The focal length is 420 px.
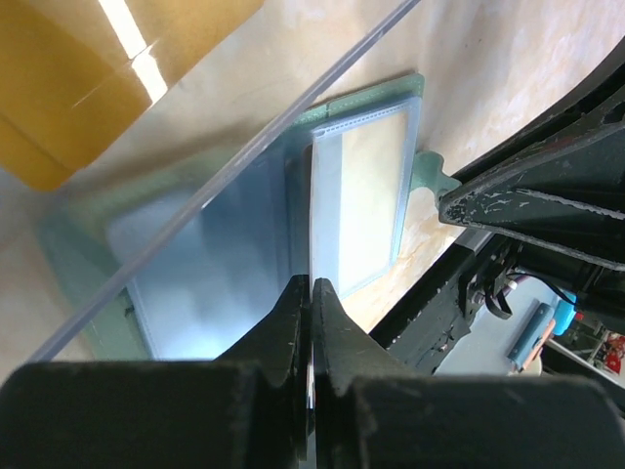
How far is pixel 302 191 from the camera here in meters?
0.16

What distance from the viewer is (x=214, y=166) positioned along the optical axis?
130mm

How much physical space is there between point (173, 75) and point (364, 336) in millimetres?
64

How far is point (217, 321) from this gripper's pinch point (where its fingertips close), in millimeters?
38

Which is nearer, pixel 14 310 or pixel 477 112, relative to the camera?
pixel 14 310

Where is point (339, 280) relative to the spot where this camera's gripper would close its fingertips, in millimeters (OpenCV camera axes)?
(14, 4, 61)

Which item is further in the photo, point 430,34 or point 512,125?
point 512,125

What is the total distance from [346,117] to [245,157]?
4.9cm

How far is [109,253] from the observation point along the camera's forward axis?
11.5cm

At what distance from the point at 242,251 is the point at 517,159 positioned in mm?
117

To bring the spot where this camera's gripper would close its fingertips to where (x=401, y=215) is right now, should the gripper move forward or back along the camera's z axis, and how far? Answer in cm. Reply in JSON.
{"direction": "forward", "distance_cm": 7.7}

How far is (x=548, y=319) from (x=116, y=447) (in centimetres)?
76.2

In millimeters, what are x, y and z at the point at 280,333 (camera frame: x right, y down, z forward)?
(-7, 22, 92)

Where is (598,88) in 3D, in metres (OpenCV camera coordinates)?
(0.107, -0.054, 0.156)

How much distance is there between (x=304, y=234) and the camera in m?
0.17

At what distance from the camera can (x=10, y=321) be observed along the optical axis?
108 millimetres

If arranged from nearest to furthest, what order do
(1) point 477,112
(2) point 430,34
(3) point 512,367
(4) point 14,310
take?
(4) point 14,310 < (2) point 430,34 < (1) point 477,112 < (3) point 512,367

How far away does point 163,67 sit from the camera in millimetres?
70

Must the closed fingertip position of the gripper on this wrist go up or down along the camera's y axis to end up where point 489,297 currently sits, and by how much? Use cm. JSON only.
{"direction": "down", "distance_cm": 3.6}

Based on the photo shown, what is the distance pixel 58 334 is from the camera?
0.11m

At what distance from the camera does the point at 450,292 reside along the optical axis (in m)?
0.35

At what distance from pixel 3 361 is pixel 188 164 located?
0.238 feet

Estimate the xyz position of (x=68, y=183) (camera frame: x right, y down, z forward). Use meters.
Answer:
(-0.060, -0.013, 0.102)

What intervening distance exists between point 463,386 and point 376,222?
178 mm

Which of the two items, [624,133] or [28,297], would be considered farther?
[624,133]

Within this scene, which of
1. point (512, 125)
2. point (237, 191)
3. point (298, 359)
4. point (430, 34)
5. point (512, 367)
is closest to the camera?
point (298, 359)

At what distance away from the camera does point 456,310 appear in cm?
36.9
